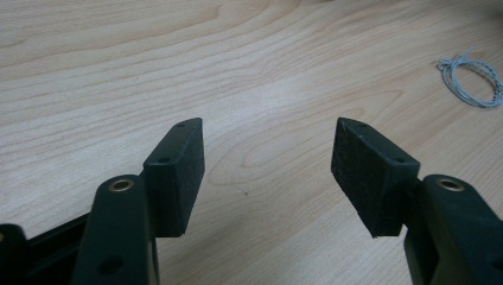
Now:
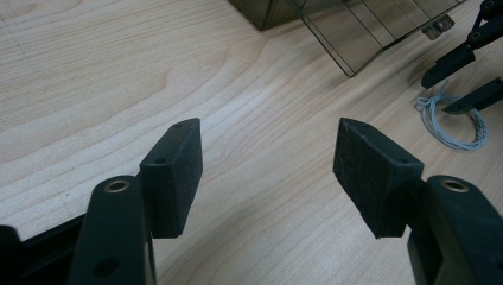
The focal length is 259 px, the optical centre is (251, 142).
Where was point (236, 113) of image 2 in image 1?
[274, 45]
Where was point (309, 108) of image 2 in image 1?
[337, 52]
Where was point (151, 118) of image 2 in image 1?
[204, 37]
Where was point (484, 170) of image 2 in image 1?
[497, 126]
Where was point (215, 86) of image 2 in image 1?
[258, 22]
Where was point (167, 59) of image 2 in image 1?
out of view
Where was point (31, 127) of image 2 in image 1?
[112, 29]
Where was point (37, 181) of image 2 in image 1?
[115, 65]
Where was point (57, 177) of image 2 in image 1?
[130, 65]
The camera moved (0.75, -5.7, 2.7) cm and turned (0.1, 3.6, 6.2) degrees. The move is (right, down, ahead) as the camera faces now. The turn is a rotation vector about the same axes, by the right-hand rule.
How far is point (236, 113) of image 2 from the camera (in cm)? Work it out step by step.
Match in image 1: (274, 45)
Lens distortion: small
With the camera's turn undone = (274, 45) rotated by (-0.1, -3.6, -6.2) degrees = (247, 45)
Shift in y = 45 - 113 = -68 px
Pixels from centre = 45 - 142 = -97 px
Depth = (focal length * move down - pixels from centre * move ahead) / shift = (259 * (-5.7) - (-97) * 2.7) / (-68) = (-1476.3 - (-261.9)) / (-68) = -1214.4 / (-68) = 17.9 cm
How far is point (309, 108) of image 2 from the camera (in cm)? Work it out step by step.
Match in image 1: (337, 52)
Lens distortion: small
With the camera's turn undone = (337, 52) rotated by (-0.1, -3.6, -6.2) degrees = (309, 46)
Shift in y = 46 - 108 = -62 px
Pixels from centre = 46 - 142 = -96 px
Depth = (focal length * move down - pixels from centre * move ahead) / shift = (259 * (-5.7) - (-96) * 2.7) / (-62) = (-1476.3 - (-259.2)) / (-62) = -1217.1 / (-62) = 19.6 cm
